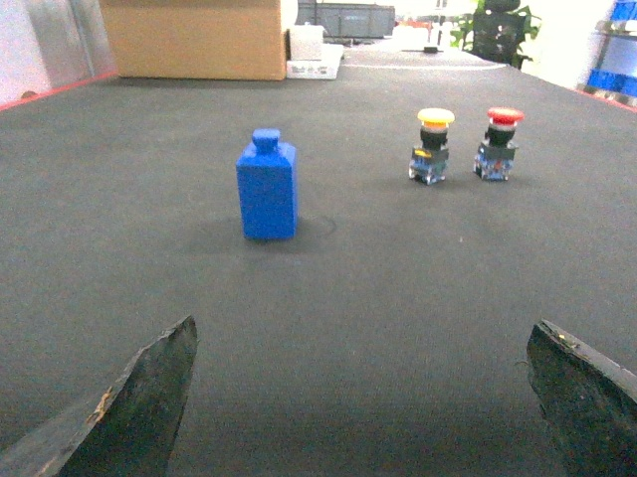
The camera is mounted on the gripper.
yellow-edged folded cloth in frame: False
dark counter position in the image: (328, 318)
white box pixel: (314, 55)
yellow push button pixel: (433, 146)
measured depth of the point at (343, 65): 141.6 cm
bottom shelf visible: False
